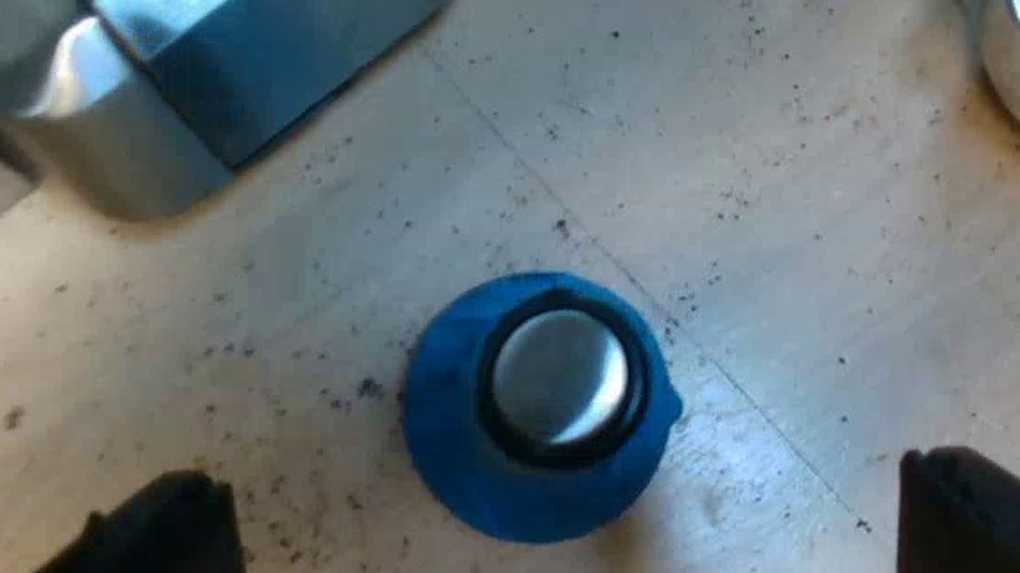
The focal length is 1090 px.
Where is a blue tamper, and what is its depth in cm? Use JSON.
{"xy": [541, 403], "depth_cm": 14.4}
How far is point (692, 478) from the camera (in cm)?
21.3
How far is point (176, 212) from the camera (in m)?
0.198
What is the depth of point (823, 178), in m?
0.227
